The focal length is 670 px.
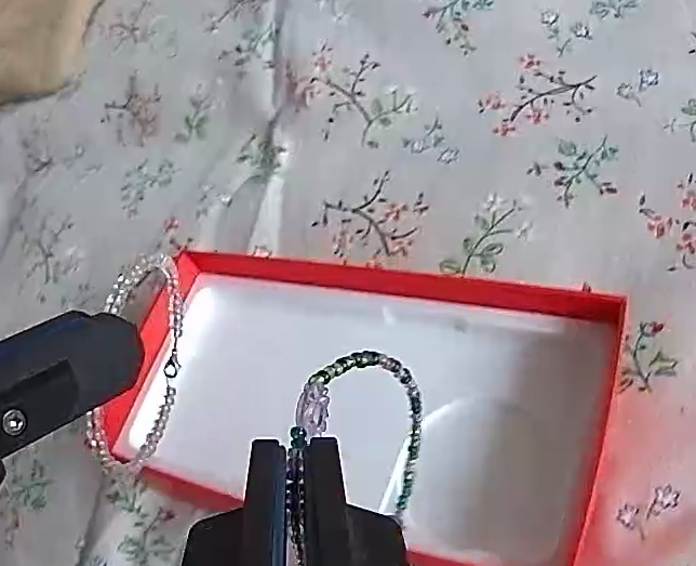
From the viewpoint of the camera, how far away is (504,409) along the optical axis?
21.5 cm

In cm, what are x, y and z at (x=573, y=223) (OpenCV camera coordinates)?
(9.9, -2.6, 28.0)

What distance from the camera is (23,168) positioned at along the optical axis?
49.7 centimetres

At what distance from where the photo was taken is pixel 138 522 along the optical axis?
0.27 m

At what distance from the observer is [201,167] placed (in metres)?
0.39

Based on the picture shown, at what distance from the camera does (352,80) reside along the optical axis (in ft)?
1.20

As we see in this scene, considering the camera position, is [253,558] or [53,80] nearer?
[253,558]

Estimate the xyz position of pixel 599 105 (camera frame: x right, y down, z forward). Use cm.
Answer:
(12.6, -8.8, 30.7)

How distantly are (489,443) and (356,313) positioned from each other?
2.86 inches

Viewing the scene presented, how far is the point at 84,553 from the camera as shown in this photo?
267mm

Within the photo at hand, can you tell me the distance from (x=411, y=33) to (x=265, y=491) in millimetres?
316

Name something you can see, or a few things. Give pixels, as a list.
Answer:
- green beaded bracelet [410, 394]

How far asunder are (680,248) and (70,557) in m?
0.30

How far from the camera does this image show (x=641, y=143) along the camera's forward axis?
285 mm

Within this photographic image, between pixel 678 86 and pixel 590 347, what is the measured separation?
169 mm

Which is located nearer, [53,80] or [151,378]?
[151,378]

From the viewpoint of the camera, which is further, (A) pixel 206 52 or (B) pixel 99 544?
(A) pixel 206 52

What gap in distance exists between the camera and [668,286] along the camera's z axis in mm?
249
